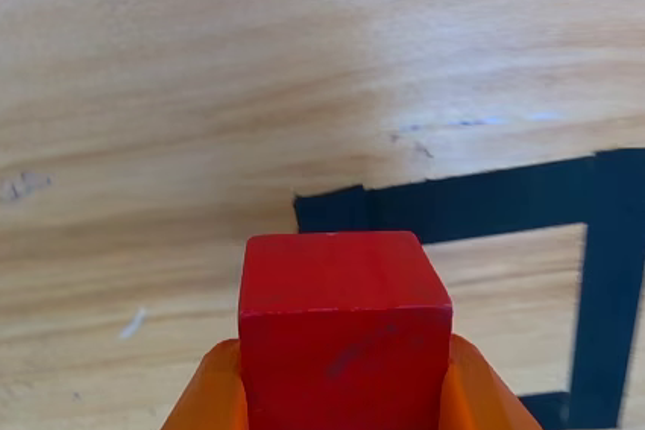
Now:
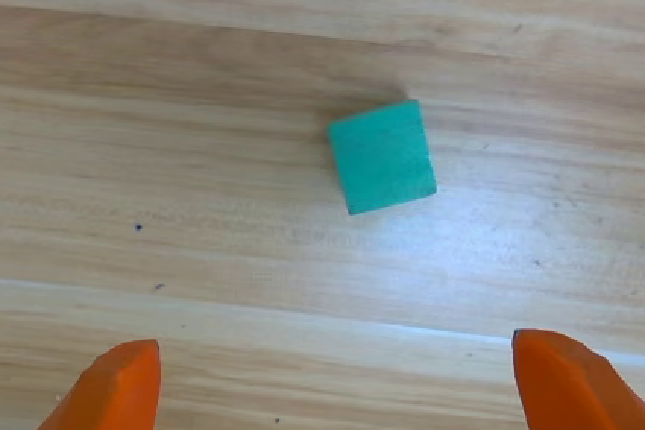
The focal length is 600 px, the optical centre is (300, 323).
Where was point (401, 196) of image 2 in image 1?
out of view
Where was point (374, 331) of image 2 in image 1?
out of view
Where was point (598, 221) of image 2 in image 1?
[75, 397]
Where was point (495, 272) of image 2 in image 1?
out of view
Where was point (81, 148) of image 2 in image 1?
out of view
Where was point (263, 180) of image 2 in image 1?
out of view
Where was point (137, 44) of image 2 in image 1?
out of view
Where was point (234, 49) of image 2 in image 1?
out of view
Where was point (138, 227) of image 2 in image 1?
out of view
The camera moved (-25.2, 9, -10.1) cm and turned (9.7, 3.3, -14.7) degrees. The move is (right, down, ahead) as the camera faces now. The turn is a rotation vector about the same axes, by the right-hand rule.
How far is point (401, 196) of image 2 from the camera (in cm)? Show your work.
Same point in image 1: out of view, so can't triangulate
Depth ≈ 26.5 cm
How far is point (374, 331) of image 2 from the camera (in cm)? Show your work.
Same point in image 1: out of view, so can't triangulate
Depth ≈ 33.4 cm
